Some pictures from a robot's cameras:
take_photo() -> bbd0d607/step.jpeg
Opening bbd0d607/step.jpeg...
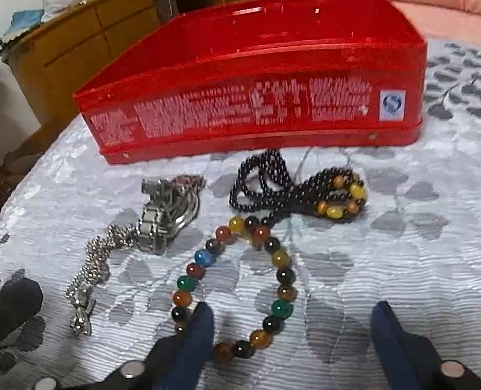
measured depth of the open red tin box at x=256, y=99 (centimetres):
18
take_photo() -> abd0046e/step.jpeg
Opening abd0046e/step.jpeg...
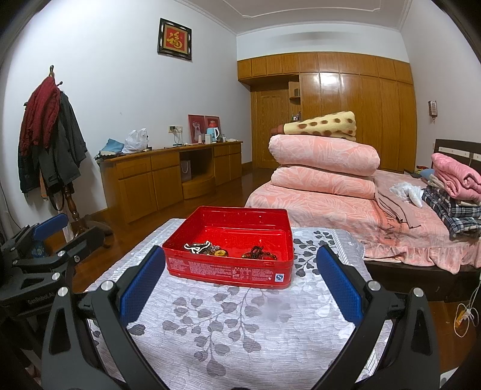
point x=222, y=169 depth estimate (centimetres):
264
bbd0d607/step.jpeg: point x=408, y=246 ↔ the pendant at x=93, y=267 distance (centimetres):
17
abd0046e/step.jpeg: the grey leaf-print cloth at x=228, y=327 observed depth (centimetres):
23
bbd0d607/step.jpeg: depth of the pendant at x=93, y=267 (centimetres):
17
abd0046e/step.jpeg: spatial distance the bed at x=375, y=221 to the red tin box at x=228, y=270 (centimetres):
73
